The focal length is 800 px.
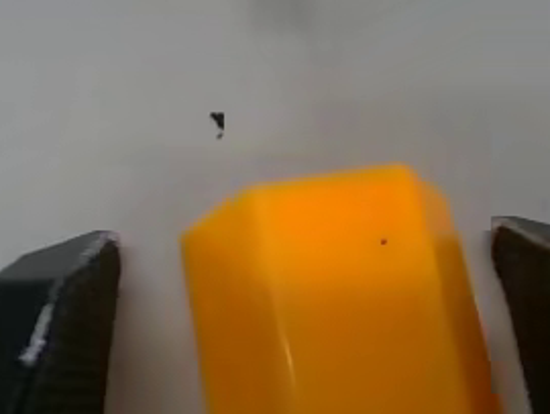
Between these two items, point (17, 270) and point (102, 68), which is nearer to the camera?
point (17, 270)

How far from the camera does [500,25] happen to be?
111 millimetres

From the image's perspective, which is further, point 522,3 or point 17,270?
point 522,3

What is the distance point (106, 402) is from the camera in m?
0.094

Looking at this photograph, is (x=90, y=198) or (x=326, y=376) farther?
(x=90, y=198)

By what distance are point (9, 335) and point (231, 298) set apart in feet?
0.082

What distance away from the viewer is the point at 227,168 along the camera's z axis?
0.103 meters

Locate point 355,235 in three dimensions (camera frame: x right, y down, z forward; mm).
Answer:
(8, 3, 85)

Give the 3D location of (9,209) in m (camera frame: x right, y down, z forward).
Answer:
(-0.034, 0.000, 0.100)

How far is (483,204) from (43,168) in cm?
5.6

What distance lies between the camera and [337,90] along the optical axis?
107 millimetres

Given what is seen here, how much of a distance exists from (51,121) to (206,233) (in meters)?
0.028

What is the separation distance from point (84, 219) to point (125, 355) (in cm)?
1.8

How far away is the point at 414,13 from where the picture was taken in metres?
0.111

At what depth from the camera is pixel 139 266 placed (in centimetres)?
9.9

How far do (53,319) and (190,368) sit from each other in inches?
0.96

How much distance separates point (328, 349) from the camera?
8.0cm

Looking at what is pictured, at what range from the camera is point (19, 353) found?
69mm

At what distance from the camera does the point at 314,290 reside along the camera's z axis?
83mm

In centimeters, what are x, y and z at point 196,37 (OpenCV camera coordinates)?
(-1.1, -2.3, 10.9)

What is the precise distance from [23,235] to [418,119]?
5.3 cm
